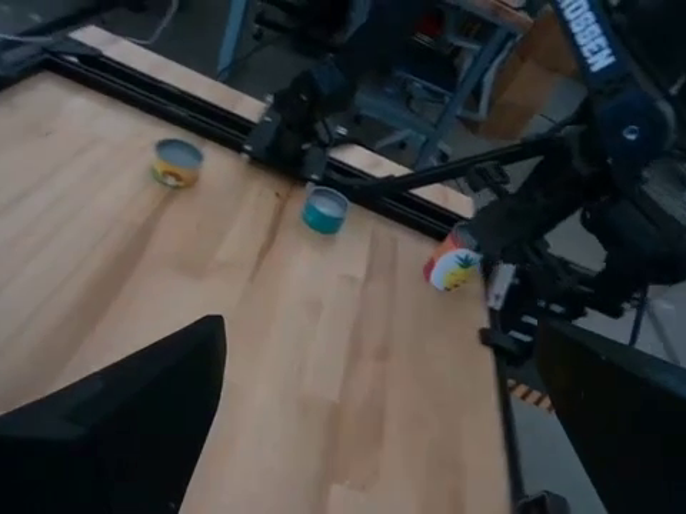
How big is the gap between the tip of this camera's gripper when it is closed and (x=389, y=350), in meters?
0.458

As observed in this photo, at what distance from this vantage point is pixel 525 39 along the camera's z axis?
10.282 ft

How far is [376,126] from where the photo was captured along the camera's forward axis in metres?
2.801

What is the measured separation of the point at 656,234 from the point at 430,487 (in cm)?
34.9

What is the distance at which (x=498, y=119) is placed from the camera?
3458mm

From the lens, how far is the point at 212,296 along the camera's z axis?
1.666 ft

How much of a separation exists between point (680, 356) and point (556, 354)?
2.970 meters

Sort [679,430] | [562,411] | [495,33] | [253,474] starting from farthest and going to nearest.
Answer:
[495,33] > [253,474] > [562,411] > [679,430]

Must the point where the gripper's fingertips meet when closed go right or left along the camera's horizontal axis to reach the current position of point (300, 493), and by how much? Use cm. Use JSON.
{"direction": "left", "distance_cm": 4.8}

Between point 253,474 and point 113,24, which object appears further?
point 113,24

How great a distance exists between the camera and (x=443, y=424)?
51.2cm

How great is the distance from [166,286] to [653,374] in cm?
48.1

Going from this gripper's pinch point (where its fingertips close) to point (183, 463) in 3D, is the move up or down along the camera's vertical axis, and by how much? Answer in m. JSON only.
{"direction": "down", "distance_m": 0.018}

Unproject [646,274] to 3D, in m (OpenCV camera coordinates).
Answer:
(0.466, 0.027, 0.700)

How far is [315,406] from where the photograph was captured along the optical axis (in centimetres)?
46.4

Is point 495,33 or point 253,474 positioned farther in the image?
point 495,33

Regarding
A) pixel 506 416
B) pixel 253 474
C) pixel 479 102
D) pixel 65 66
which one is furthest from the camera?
pixel 479 102

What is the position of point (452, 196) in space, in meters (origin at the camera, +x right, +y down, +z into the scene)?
(0.210, -0.117, 0.889)

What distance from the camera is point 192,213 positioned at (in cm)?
58.4

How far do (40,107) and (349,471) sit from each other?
1.942 feet

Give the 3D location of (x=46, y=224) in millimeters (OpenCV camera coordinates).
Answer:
(-312, -34, 485)

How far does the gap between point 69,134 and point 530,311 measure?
0.749 m

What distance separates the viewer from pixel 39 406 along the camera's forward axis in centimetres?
6.3

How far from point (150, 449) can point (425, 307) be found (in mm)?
584

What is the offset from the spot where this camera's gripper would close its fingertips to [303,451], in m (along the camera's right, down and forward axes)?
(-0.047, 0.161, 0.318)

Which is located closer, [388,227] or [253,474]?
[253,474]

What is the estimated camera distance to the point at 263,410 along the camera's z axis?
0.440 m
